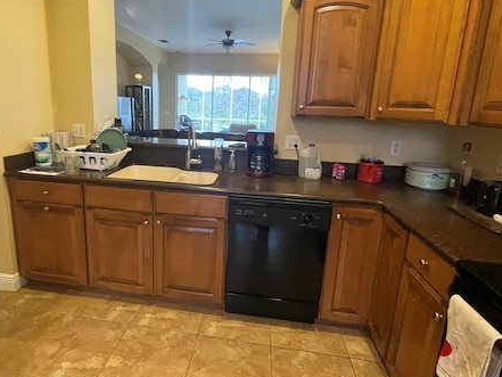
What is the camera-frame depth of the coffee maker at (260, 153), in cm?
221.5
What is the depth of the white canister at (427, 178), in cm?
198.5
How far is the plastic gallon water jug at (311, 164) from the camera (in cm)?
218.6
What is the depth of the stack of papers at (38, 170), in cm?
216.4
